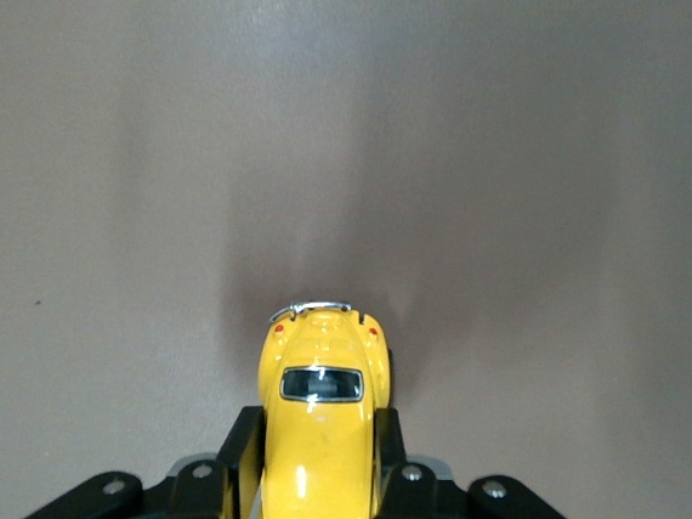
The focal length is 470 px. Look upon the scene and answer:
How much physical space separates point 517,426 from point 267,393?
0.323 feet

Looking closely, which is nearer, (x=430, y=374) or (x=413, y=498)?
(x=413, y=498)

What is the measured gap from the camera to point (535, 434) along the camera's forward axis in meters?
0.181

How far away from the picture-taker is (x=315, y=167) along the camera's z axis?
175 millimetres

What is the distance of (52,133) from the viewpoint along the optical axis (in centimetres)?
17.4

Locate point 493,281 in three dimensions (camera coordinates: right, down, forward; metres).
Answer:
(0.056, 0.008, 0.178)

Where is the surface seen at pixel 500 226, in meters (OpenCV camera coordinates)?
(0.058, -0.012, 0.177)

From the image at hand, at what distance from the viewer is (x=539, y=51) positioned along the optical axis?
0.567 ft

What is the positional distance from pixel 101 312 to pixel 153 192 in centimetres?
5.0

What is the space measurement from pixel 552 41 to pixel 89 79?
0.172 meters

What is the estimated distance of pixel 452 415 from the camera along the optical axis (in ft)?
0.592

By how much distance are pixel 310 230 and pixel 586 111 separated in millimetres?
113

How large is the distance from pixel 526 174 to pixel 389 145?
0.053 metres

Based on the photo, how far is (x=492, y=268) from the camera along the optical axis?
0.177m

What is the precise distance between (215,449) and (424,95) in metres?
0.156

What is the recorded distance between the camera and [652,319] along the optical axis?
0.178m

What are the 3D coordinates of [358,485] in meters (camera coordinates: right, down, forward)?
(0.004, 0.069, 0.143)

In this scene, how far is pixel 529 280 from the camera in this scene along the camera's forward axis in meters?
0.178

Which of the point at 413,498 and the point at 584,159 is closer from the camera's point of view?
the point at 413,498

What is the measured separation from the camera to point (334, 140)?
17.5 cm

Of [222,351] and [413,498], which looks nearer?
[413,498]
